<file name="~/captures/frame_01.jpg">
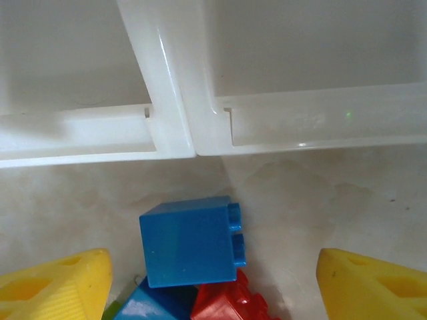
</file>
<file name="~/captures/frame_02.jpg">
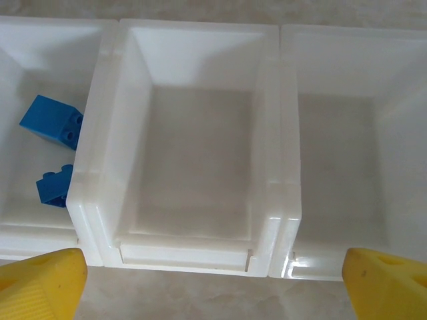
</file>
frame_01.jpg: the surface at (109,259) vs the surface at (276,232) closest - The surface at (109,259).
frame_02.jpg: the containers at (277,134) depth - 6.7 inches.
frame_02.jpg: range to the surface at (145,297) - 8.5 inches.
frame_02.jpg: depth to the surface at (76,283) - 3.5 inches.
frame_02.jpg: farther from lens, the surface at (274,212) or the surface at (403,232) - The surface at (403,232).
